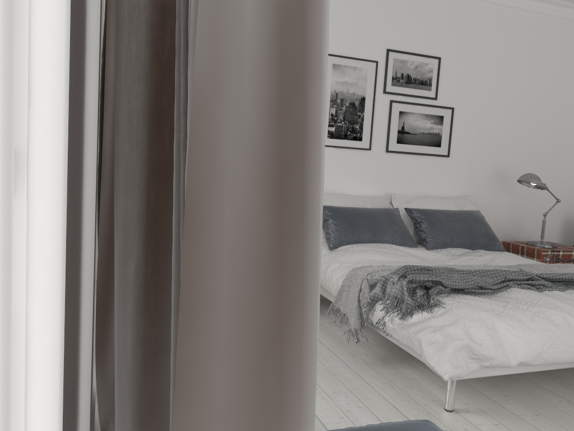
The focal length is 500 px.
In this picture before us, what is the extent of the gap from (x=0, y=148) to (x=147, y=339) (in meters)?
0.57

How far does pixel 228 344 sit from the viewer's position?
0.92 feet

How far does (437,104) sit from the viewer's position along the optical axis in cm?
483

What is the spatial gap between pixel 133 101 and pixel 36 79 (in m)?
0.49

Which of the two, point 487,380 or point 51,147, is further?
point 487,380

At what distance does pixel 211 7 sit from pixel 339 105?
436cm

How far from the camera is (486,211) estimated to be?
5.19m

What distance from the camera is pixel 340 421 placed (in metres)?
2.35

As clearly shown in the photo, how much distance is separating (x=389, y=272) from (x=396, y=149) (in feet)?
6.59

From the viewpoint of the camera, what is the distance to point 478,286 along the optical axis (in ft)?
9.59

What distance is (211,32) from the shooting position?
249 millimetres

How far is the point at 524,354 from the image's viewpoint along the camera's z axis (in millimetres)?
2415

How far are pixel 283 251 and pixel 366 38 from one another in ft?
14.9

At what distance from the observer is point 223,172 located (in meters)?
0.26

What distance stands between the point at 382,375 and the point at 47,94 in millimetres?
2955

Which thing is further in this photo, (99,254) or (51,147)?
(99,254)

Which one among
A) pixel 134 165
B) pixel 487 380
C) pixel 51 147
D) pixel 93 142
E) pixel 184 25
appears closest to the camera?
pixel 51 147

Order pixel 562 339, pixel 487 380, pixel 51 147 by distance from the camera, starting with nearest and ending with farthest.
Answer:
pixel 51 147 < pixel 562 339 < pixel 487 380

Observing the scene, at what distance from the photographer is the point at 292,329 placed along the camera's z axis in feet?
1.00

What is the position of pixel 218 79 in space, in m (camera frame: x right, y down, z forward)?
(-0.04, -0.07, 0.26)

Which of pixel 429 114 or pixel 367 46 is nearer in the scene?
pixel 367 46

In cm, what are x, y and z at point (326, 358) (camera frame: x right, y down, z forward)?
(25, 89, 310)

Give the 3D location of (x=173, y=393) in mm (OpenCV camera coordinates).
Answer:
(-142, 222, 623)
